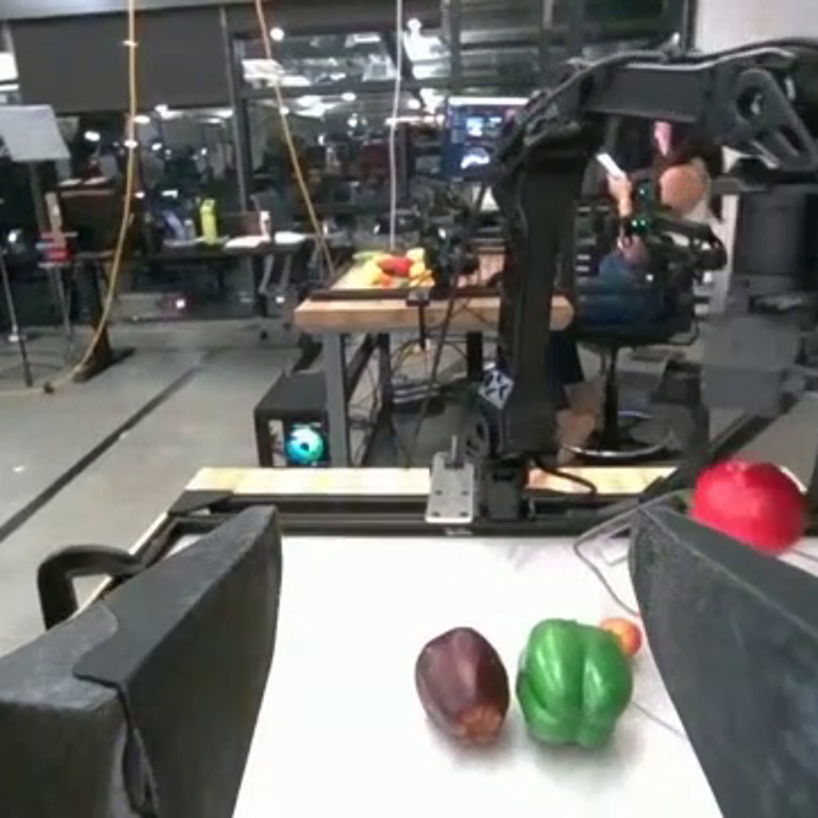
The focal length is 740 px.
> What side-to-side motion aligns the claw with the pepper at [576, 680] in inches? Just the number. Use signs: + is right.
+4.5
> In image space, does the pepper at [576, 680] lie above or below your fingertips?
below
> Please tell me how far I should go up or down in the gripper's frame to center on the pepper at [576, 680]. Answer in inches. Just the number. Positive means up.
-11.0
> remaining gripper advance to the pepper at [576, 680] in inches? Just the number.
12.0
